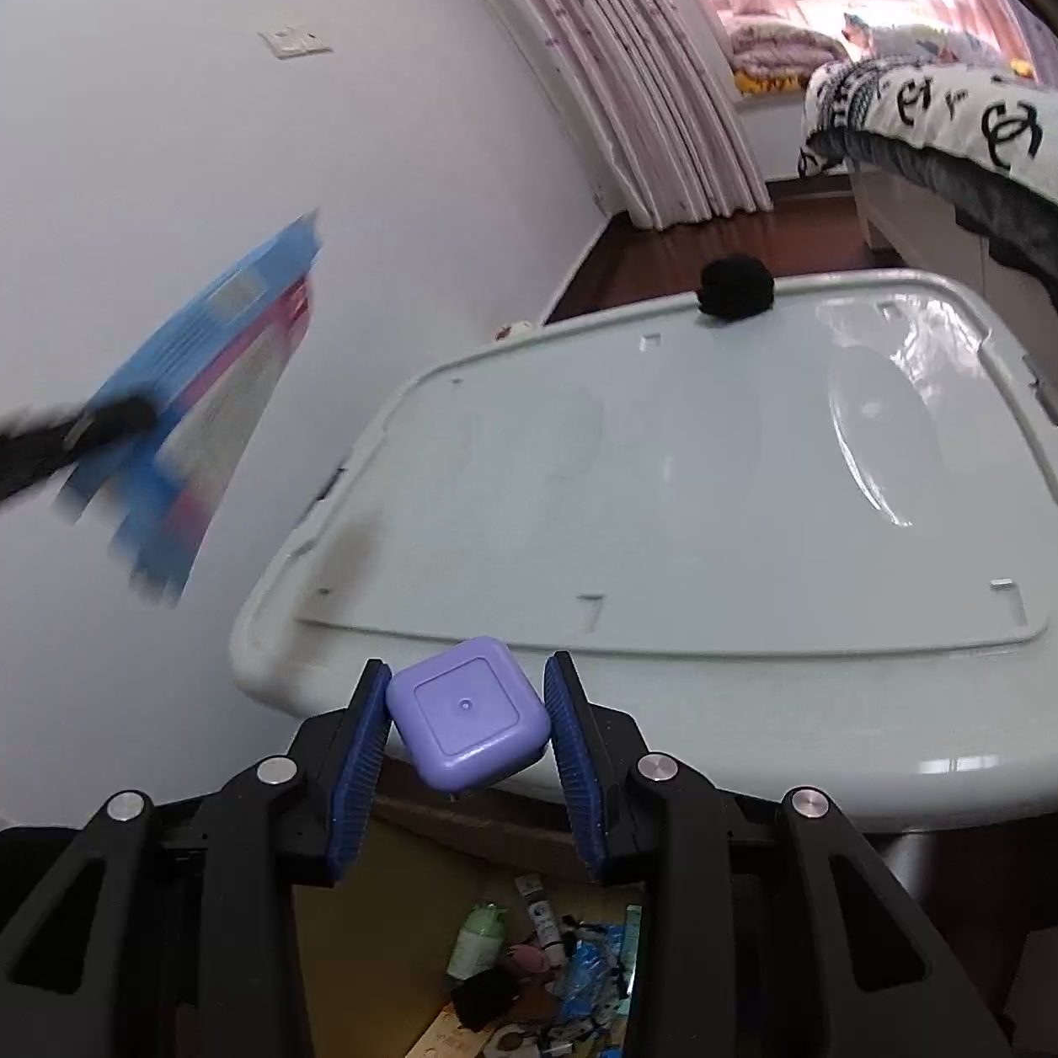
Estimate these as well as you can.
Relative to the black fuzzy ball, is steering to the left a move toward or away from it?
away from
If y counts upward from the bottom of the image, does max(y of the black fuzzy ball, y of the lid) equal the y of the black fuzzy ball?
yes
